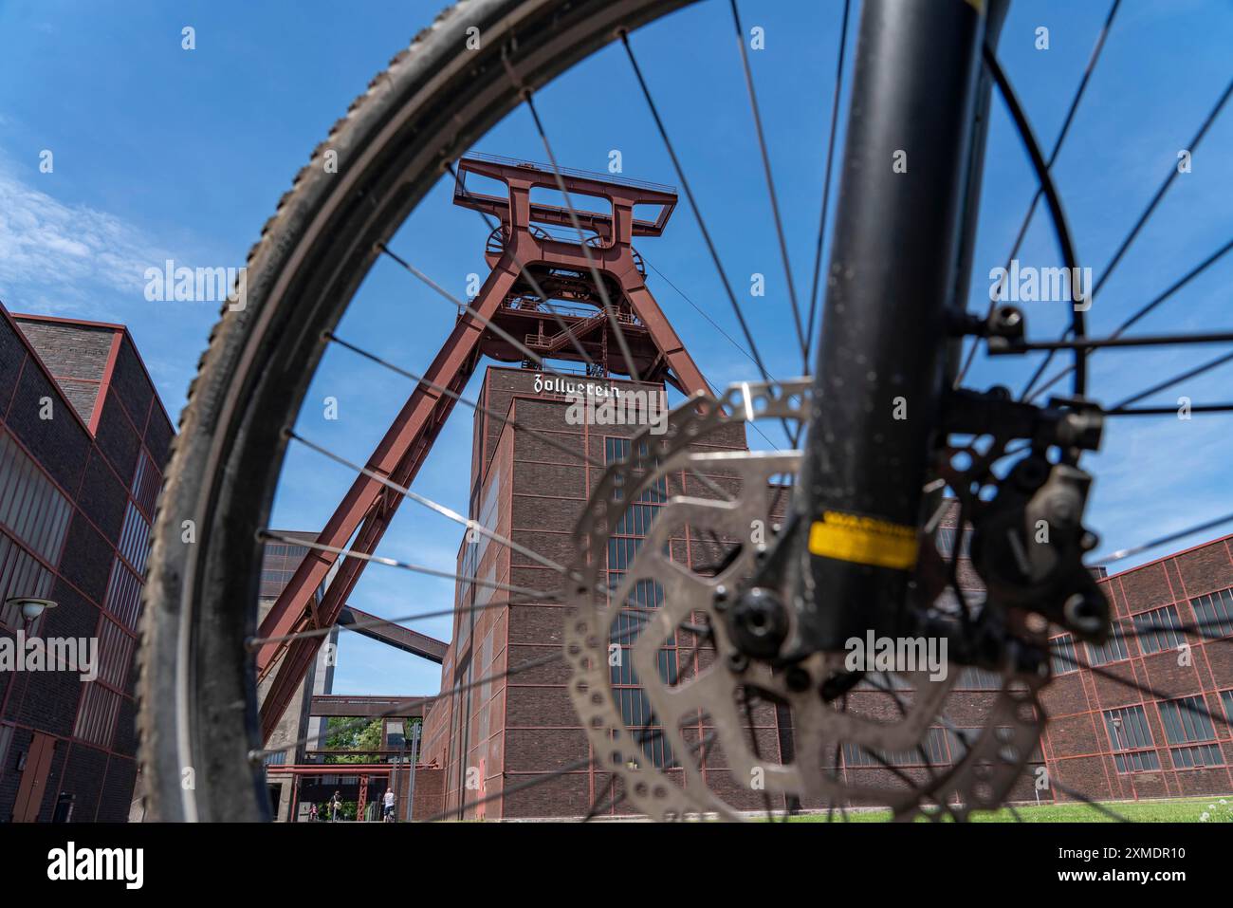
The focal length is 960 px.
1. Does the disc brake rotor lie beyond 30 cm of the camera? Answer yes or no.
Yes.
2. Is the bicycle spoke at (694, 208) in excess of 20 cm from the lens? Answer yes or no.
Yes.
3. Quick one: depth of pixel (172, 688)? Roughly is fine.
39 cm.
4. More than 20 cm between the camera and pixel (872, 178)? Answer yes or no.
Yes.
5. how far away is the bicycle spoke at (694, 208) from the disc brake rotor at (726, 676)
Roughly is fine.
20 cm.
